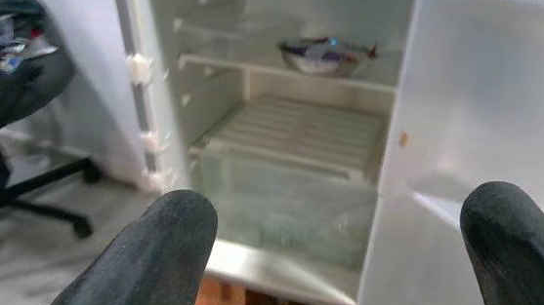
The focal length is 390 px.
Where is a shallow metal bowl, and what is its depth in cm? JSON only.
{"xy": [325, 55], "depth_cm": 56.0}
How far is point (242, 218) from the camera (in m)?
0.798
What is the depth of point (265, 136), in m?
0.742
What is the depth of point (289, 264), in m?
0.795
